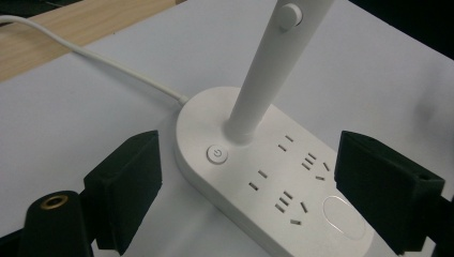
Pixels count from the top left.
<question>Is the width of the round button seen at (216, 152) greater than 3 cm? (yes/no)</question>
<answer>No</answer>
<question>the move from the power strip seen at (266, 179) to the round button seen at (216, 152) in camera left/right, up/down, forward/back? (Unit: centimetres) Positive means left and down and forward.</question>
<answer>(3.8, -2.0, 0.0)</answer>
